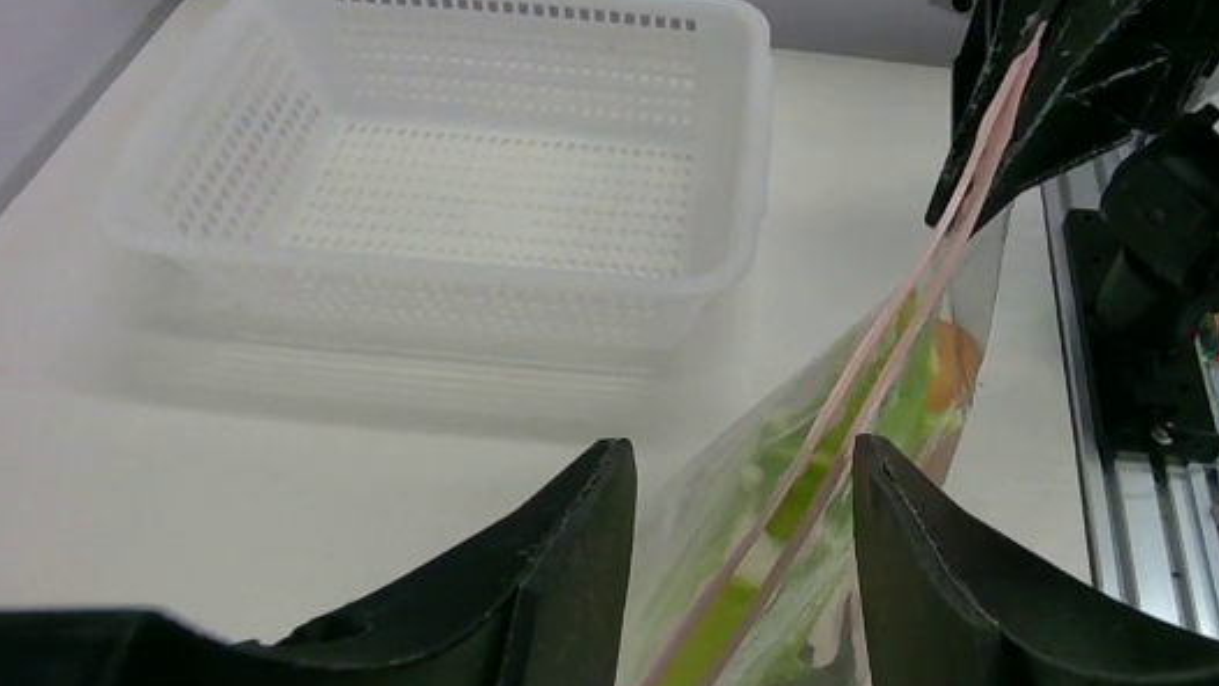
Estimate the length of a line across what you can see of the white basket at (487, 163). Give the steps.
Physical size ≈ 35.4 cm
Edge pixels: (140, 130), (763, 190)
Size in pixels = √((763 − 140)² + (190 − 130)²) = 626 px
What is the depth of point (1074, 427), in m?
0.547
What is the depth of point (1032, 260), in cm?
62.5
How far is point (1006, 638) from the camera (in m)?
0.069
